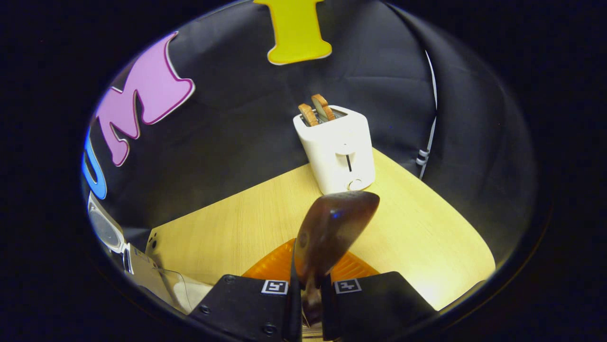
[request] Tell me which of the surface at (266, 212) and the surface at (319, 175) is more distant from the lens.
[reply] surface at (266, 212)
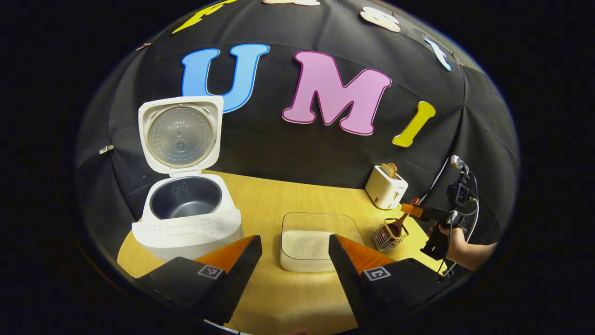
[request] Tell me which of the surface at (220, 181) and the surface at (261, 278) is more distant from the lens.
[reply] surface at (220, 181)
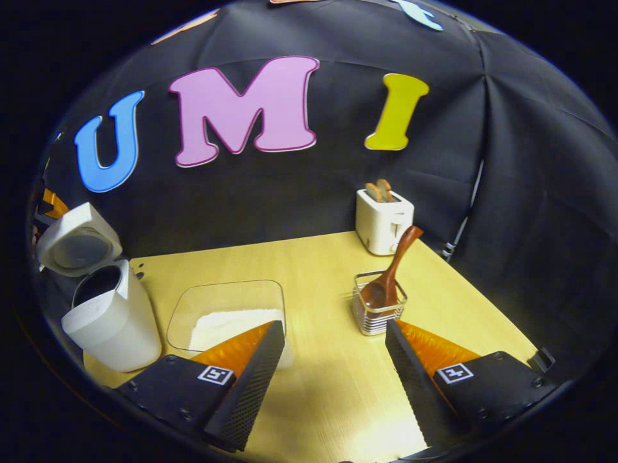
[request] Tell me which of the surface at (250, 173) and the surface at (307, 114) is more distant from the lens.
[reply] surface at (250, 173)
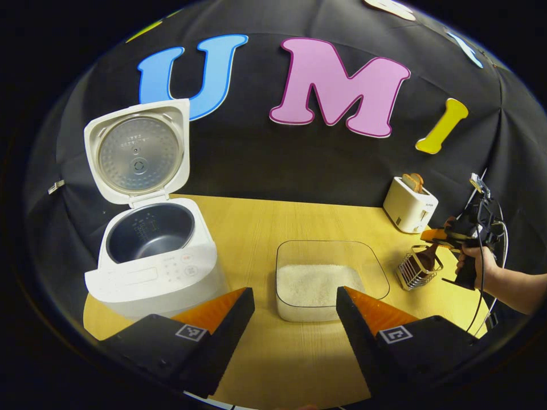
[request] Tell me which of the surface at (392, 201) and the surface at (437, 301) is more distant from the lens.
[reply] surface at (392, 201)
